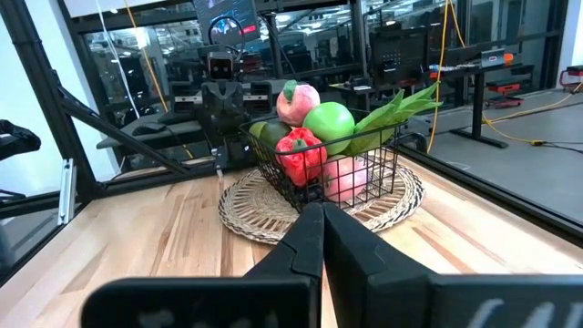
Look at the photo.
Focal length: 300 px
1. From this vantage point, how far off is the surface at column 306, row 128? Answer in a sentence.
From the lens, the surface at column 306, row 128 is about 44cm away.
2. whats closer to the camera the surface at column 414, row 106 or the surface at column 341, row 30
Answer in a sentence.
Weighing the surface at column 414, row 106 against the surface at column 341, row 30 for camera distance, the nearer is the surface at column 414, row 106.
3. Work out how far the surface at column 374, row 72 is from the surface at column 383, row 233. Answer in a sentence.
From the surface at column 374, row 72 to the surface at column 383, row 233 it is 213cm.
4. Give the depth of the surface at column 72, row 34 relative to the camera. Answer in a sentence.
Seen from the camera, the surface at column 72, row 34 lies at a depth of 315cm.
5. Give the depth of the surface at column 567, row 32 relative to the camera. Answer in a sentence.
From the viewpoint of this photo, the surface at column 567, row 32 is 390cm away.
